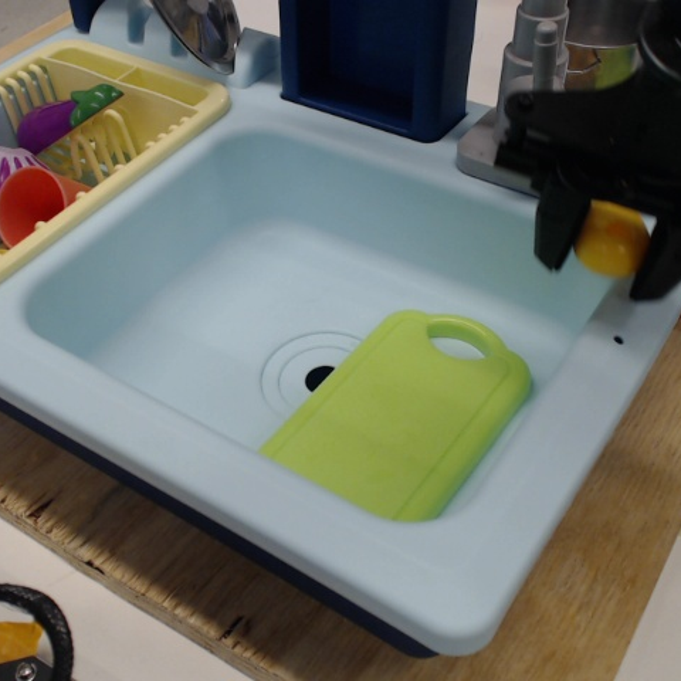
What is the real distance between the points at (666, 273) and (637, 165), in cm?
5.0
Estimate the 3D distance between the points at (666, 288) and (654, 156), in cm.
6.3
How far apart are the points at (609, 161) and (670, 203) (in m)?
0.03
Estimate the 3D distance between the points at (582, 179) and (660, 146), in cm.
3.4
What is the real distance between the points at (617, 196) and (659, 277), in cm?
3.5
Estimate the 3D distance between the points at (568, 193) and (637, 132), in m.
0.04
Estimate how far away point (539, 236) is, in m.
0.32
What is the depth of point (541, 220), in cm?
31.0
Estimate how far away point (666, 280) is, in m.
0.31
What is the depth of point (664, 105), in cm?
25.2
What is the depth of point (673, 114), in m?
0.25
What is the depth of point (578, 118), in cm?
28.4
